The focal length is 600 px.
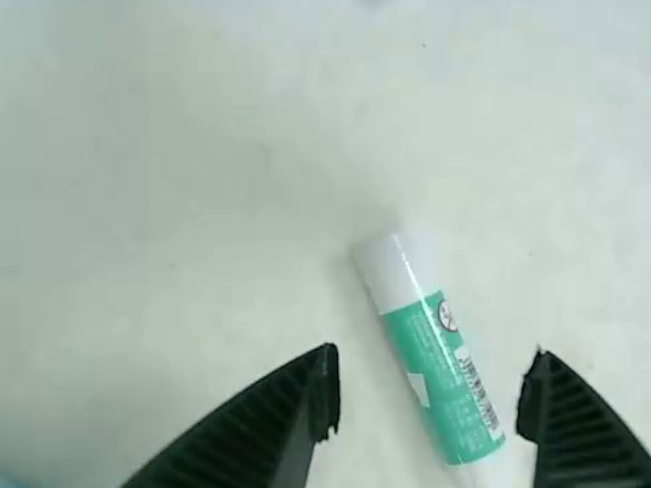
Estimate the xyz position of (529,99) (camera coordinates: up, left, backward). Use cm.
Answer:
(4.7, -6.6, -19.2)

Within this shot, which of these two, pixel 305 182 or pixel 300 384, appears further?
pixel 305 182

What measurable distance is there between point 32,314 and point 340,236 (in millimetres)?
99

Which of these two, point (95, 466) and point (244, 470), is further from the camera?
point (95, 466)

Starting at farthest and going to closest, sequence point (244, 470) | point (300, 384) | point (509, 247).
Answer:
point (509, 247) > point (300, 384) > point (244, 470)

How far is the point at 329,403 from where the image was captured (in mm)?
125

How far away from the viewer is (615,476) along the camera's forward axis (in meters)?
0.085

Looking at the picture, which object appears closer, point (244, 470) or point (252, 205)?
point (244, 470)

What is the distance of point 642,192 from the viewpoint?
18.6cm

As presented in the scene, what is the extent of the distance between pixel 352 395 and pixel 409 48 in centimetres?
11.3

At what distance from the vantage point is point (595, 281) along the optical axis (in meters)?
0.184

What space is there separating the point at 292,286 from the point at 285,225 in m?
0.020

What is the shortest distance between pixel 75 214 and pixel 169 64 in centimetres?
5.7

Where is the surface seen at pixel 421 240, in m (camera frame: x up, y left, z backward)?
(0.001, -0.030, -0.189)

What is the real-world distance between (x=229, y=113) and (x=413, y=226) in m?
0.069

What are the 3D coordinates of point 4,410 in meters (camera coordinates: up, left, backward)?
(-0.052, 0.099, -0.195)

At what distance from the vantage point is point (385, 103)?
0.640ft

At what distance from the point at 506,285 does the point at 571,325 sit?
0.024 m

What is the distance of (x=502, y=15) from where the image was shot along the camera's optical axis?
0.195 metres

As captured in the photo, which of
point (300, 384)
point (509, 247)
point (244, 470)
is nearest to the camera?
point (244, 470)

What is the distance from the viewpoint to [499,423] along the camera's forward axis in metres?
0.183

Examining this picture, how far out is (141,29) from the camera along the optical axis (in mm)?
203

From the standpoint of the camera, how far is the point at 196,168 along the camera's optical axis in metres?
0.198
